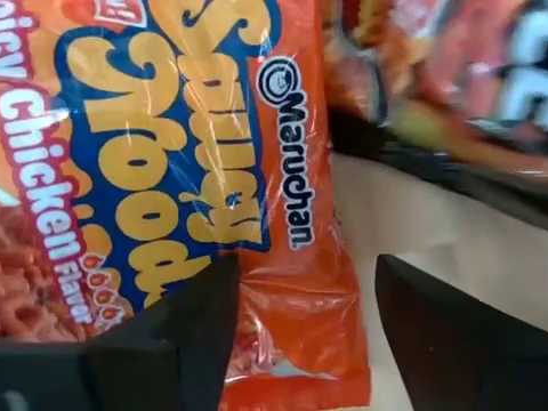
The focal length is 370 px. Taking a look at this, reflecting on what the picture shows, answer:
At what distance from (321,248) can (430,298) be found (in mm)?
37

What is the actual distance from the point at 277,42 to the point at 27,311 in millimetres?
93

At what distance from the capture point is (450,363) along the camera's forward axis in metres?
0.069

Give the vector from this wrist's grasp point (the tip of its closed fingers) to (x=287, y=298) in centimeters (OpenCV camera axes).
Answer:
(-0.7, 0.8, -0.1)

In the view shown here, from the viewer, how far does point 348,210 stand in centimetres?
12.2

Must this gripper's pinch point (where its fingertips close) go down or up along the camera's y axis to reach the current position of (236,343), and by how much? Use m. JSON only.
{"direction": "down", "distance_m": 0.021}

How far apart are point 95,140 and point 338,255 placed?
72 mm

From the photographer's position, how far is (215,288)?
0.081 m

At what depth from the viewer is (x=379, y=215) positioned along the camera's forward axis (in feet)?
0.395

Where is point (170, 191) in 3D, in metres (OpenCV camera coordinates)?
(-0.026, -0.004, 0.094)

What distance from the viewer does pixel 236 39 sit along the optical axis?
88mm

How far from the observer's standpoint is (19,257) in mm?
90

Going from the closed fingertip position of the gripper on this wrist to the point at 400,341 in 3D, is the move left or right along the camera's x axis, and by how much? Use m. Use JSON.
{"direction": "right", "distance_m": 0.021}

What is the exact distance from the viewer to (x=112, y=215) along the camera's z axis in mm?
92

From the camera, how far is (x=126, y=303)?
98 millimetres

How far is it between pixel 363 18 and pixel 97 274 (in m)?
0.093

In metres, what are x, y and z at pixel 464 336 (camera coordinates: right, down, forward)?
(0.033, 0.023, 0.064)

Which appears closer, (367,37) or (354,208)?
(367,37)

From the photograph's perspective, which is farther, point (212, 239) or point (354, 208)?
point (354, 208)

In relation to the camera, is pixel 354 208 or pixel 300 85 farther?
pixel 354 208

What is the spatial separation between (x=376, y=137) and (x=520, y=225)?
0.054 m

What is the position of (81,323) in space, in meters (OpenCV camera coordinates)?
(-0.051, 0.032, 0.097)

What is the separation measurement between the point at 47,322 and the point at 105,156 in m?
0.047

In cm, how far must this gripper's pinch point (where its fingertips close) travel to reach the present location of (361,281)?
2.6

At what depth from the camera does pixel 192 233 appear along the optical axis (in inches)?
3.85
